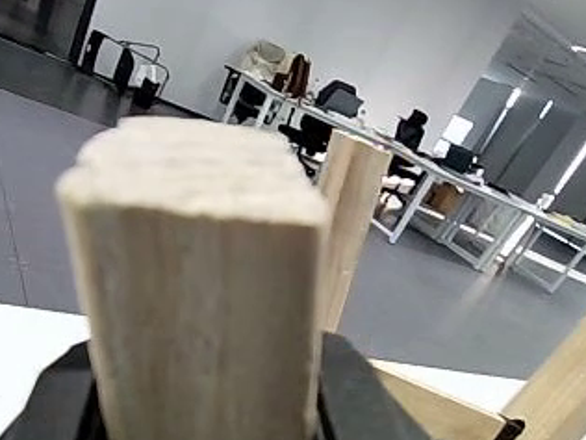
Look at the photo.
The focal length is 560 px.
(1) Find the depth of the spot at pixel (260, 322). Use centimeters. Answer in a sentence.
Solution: Measured from the camera, the spot at pixel (260, 322) is 5.7 centimeters away.
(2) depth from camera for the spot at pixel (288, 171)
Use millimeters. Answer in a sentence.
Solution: From the viewpoint of this photo, the spot at pixel (288, 171) is 64 millimeters away.
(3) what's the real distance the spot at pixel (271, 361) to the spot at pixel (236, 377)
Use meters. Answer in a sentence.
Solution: The distance separating the spot at pixel (271, 361) and the spot at pixel (236, 377) is roughly 0.004 meters.
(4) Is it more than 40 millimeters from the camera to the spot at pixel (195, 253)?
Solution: yes
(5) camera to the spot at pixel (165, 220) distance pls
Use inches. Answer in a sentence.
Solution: The range from the camera to the spot at pixel (165, 220) is 2.1 inches.
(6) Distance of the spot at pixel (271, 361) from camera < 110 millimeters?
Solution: yes
